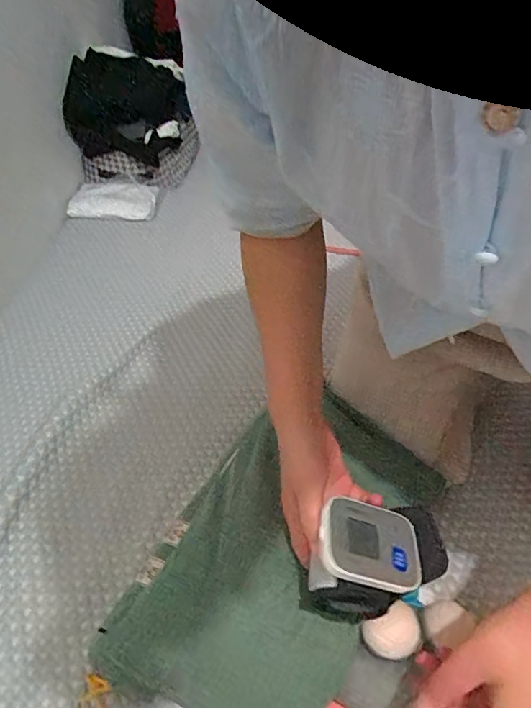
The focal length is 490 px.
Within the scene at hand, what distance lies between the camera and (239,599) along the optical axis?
1.427ft

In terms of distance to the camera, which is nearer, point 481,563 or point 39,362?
point 481,563

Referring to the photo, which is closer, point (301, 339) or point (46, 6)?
point (301, 339)

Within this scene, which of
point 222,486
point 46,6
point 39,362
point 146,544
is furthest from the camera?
point 46,6

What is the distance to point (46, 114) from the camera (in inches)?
47.44

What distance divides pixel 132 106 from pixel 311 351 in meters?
1.30

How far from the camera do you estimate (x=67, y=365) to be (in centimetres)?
85.4

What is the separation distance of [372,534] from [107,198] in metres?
1.18

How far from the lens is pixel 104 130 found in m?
1.38

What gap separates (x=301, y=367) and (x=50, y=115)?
1.14 m

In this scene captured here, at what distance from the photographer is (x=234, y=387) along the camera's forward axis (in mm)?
800

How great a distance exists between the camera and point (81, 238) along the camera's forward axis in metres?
1.19

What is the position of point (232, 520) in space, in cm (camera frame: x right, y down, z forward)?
(-3.3, 17.0, 49.5)

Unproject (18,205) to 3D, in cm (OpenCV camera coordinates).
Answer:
(-54.4, -32.7, 106.8)

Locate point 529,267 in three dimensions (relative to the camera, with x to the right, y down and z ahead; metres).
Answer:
(0.137, -0.045, 0.252)

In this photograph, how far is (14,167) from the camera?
3.426 feet

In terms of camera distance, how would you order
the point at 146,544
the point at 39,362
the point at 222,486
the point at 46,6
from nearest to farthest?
the point at 222,486, the point at 146,544, the point at 39,362, the point at 46,6

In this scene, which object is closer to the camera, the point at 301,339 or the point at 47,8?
the point at 301,339

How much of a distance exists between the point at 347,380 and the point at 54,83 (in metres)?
1.17

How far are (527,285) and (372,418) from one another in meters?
0.39

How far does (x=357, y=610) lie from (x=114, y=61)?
1.59 metres

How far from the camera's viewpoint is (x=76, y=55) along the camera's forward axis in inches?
53.28

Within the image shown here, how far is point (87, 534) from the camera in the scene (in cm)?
60.9
